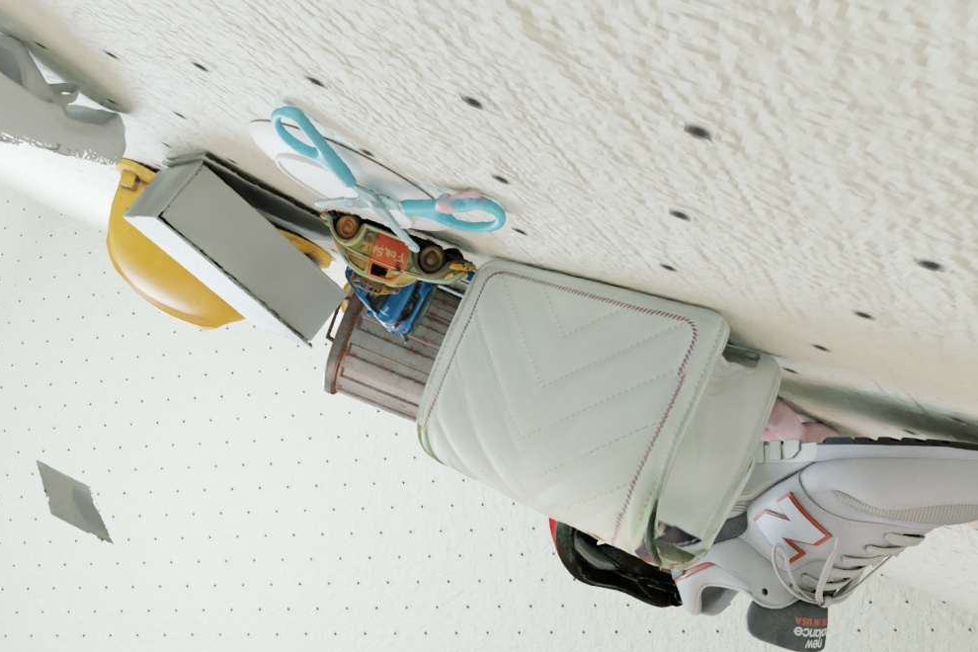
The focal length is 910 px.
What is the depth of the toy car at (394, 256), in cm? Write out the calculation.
Edge pixels: (321, 216), (476, 268)
Actual span across the line of sight ≈ 11.1 cm
Span in pixels = √((476 - 321)² + (268 - 216)²) = 163 px
Distance from the camera = focal length · actual span / span in pixels = 910 · 11.1 / 163 = 62.0 cm
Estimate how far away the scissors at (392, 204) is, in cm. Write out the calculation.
Edge pixels: (269, 122), (499, 228)
Actual span across the line of sight ≈ 13.5 cm
Span in pixels = √((499 - 269)² + (228 - 122)²) = 253 px
Distance from the camera = focal length · actual span / span in pixels = 910 · 13.5 / 253 = 48.6 cm
